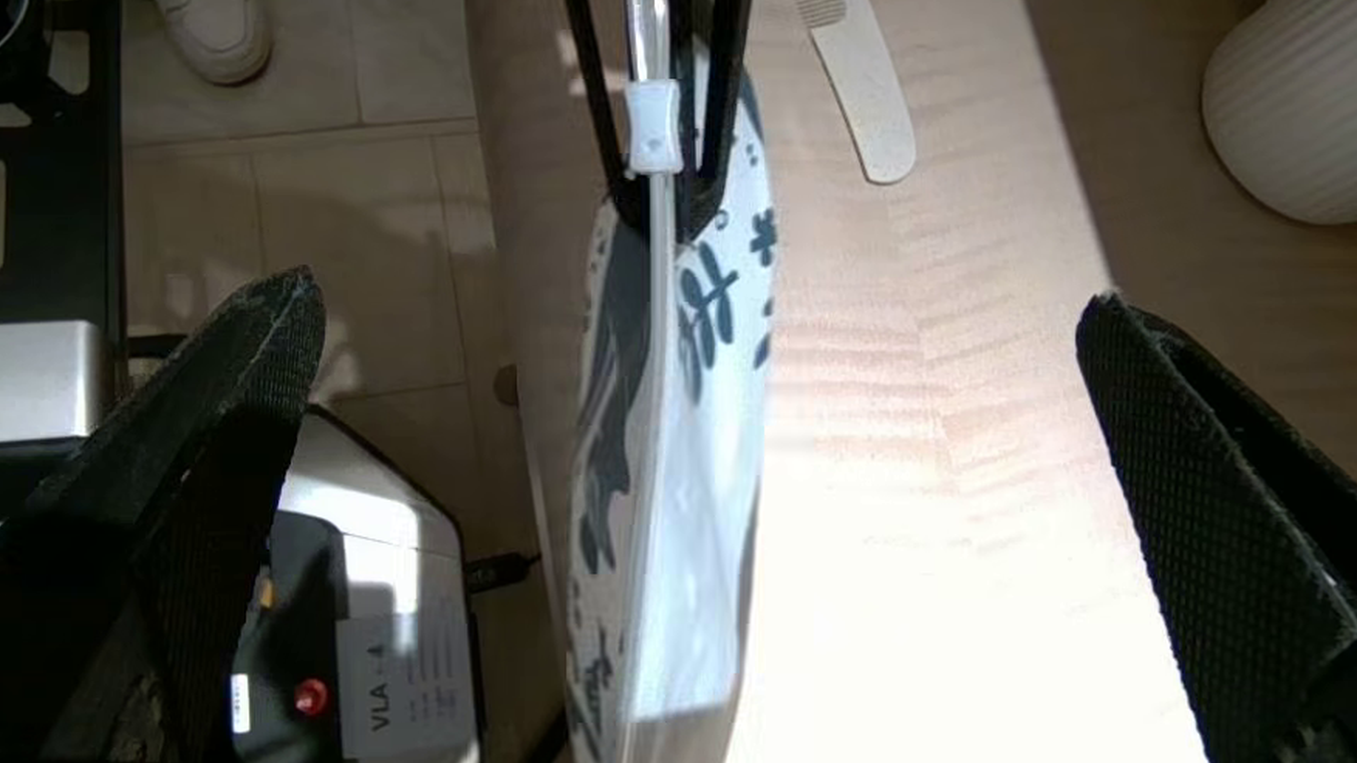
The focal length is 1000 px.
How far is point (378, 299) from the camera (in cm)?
111.1
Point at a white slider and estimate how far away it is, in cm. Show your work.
Pixel: (652, 126)
Edge pixels: (650, 79), (656, 173)
Span in pixels = sqrt((656 - 650)^2 + (173 - 79)^2) = 94 px
Actual span: about 1.3 cm
Distance from the camera = focal length * actual span / span in pixels = 1000 * 1.3 / 94 = 13.8 cm
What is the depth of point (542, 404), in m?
0.337
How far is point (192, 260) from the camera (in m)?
1.097
